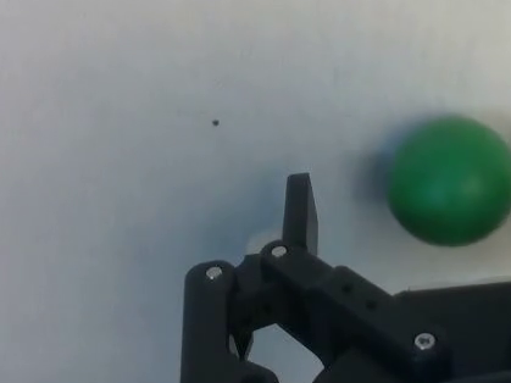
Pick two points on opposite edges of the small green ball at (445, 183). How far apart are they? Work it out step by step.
Real span ≈ 4.3 cm
Edges: (398, 221), (501, 138)
Span in the image = √((501 − 398)² + (221 − 138)²) = 132 px
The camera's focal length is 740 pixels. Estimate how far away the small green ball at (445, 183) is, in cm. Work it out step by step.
Depth = focal length × real span / span in the image = 740 × 4.3 / 132 = 24.1 cm
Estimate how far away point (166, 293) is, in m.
0.314
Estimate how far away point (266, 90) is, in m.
0.255
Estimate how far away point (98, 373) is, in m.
0.345
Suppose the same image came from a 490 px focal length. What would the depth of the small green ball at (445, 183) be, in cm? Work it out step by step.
Depth = focal length × real span / span in the image = 490 × 4.3 / 132 = 16.0 cm
